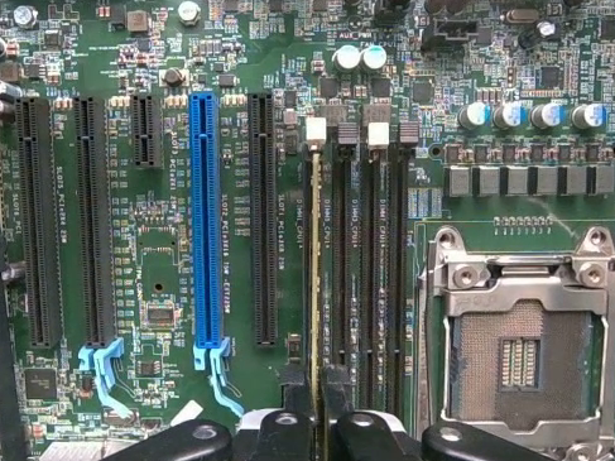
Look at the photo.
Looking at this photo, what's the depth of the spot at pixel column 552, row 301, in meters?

roughly 0.187 meters

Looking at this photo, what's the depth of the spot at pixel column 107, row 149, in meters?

roughly 0.178 meters

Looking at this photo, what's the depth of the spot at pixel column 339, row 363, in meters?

roughly 0.189 meters

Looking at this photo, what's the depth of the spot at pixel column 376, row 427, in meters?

roughly 0.109 meters

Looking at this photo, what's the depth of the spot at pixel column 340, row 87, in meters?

roughly 0.179 meters

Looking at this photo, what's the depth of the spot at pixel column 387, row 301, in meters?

roughly 0.188 meters

